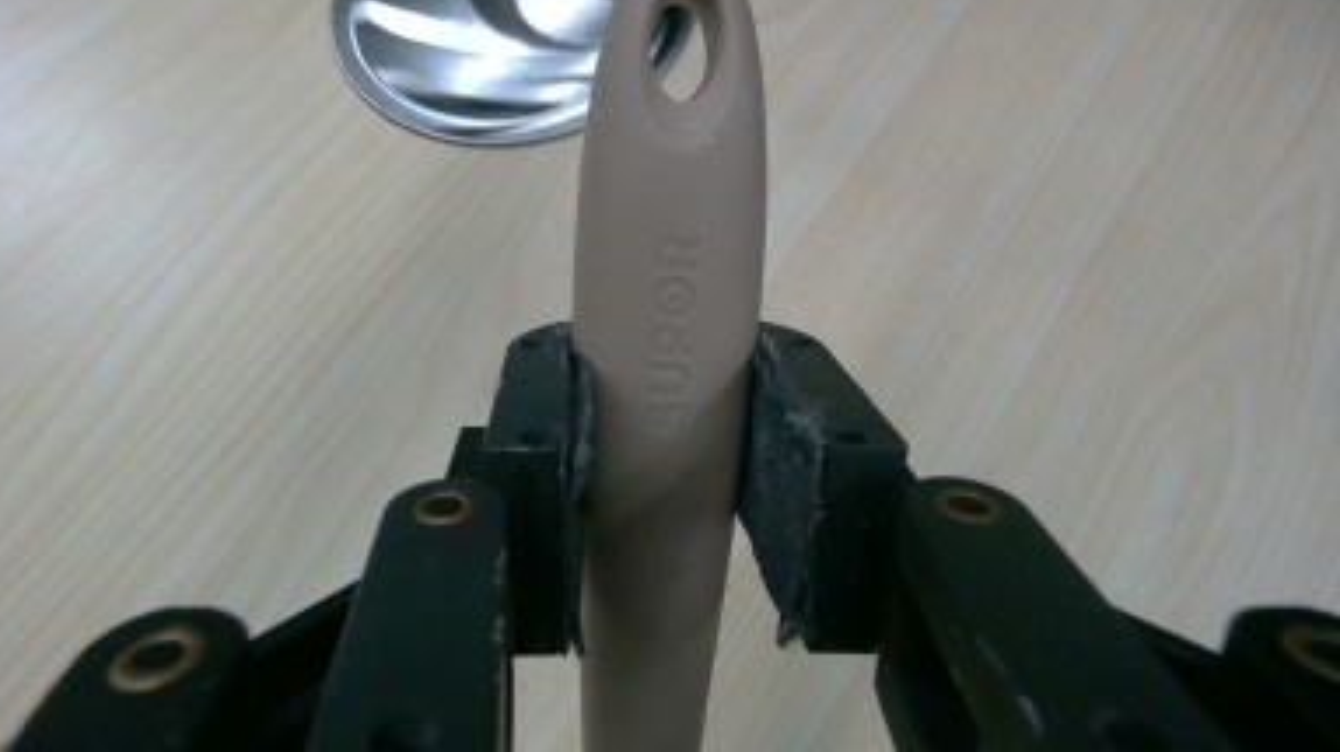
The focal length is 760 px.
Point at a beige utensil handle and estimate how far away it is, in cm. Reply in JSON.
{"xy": [666, 288], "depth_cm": 8.9}
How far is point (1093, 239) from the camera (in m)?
0.249
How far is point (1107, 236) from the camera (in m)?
0.249
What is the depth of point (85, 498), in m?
0.235
